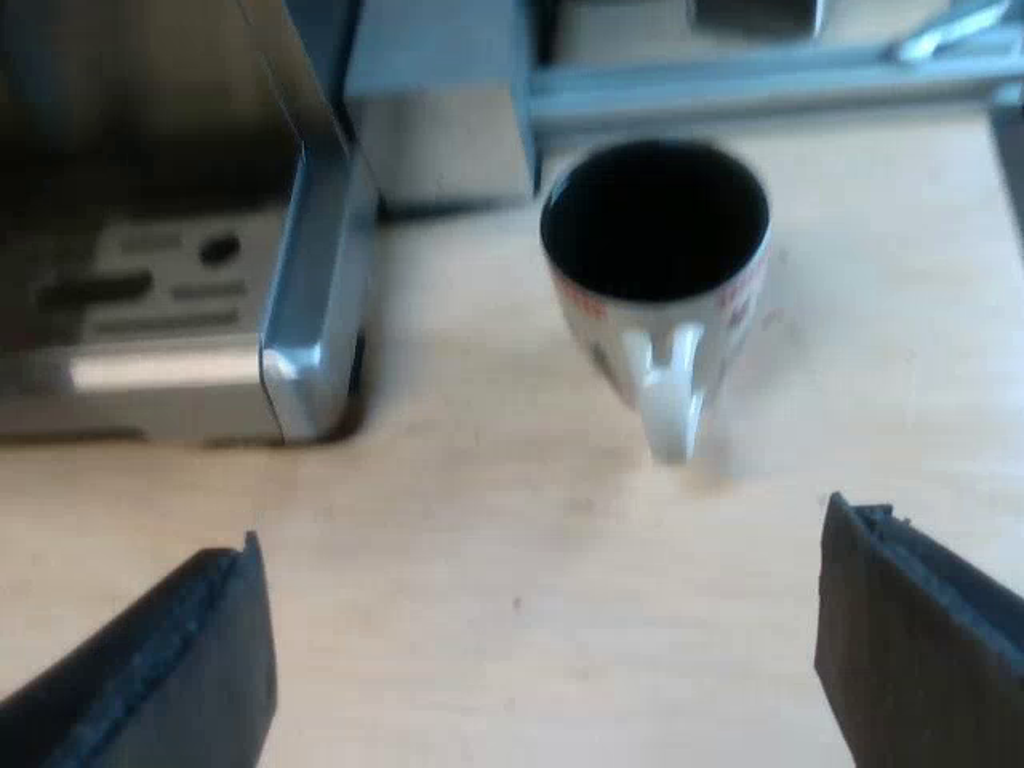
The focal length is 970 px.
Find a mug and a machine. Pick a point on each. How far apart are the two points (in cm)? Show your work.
Mug: at (656, 272), depth ≈ 41.1 cm
Machine: at (312, 320), depth ≈ 41.8 cm
Difference in the image plane ≈ 14.7 cm
Depth difference = 41.8 − 41.1 = 0.7 cm
Straight-line distance = √(difference in the image plane² + depth difference²) = √(14.7² + 0.7²) = 14.7 cm
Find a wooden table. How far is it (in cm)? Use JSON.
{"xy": [480, 528], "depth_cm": 40.8}
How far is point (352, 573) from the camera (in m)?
0.406
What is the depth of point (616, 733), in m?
0.353
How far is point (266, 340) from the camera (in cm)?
41.0
